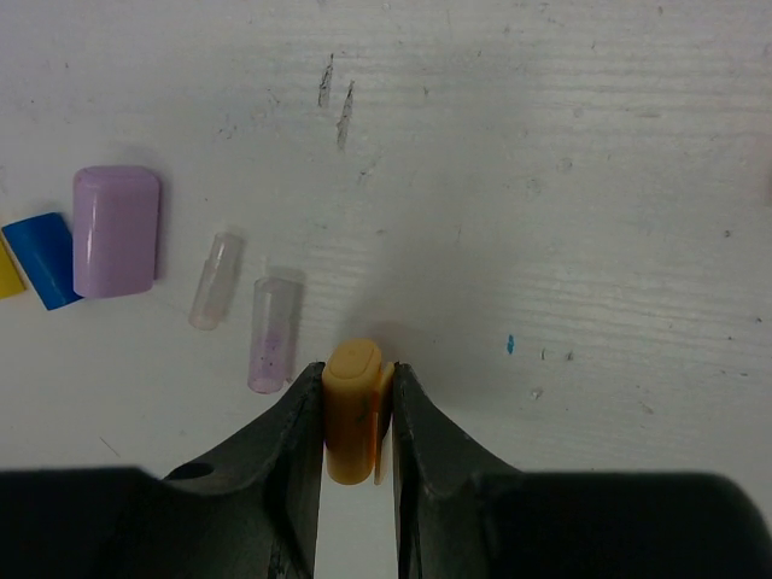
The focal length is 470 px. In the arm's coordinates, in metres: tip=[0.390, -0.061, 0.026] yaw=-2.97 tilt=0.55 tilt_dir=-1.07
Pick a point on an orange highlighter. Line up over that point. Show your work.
Orange highlighter: pixel (355, 380)
Spot straight below the gripper: (367, 370)
Offset right in the image ≈ 0.003 m
Offset up in the image ≈ 0.010 m (measured parallel to the ground, though from here the point appears below the landing spot)
Image right, in the arm's axes = (cos(yaw), sin(yaw)) = (cos(-2.97), sin(-2.97)) = (-0.985, -0.171)
Image up, in the arm's axes = (-sin(yaw), cos(yaw)) = (0.171, -0.985)
Move = offset right × image right + offset up × image up = 0.003 × (-0.985, -0.171) + 0.010 × (0.171, -0.985) = (-0.001, -0.010) m
Target = tip + move = (0.390, -0.061) + (-0.001, -0.010) = (0.389, -0.071) m
Distance to move = √((-0.001)² + (-0.010)²) = 0.010 m
Lined up to begin with (within 0.02 m)? 0.010 < 0.02, so yes
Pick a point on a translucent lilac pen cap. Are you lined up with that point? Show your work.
Translucent lilac pen cap: pixel (278, 296)
Spot straight below the gripper: (367, 370)
Offset right in the image ≈ -0.033 m
Offset up in the image ≈ 0.019 m
Image right, in the arm's axes = (cos(yaw), sin(yaw)) = (cos(-2.97), sin(-2.97)) = (-0.985, -0.171)
Image up, in the arm's axes = (-sin(yaw), cos(yaw)) = (0.171, -0.985)
Move = offset right × image right + offset up × image up = -0.033 × (-0.985, -0.171) + 0.019 × (0.171, -0.985) = (0.036, -0.013) m
Target = tip + move = (0.390, -0.061) + (0.036, -0.013) = (0.426, -0.074) m
Distance to move = √(0.036² + (-0.013)²) = 0.038 m
Lined up (within 0.02 m)? 0.038 ≥ 0.02, so no
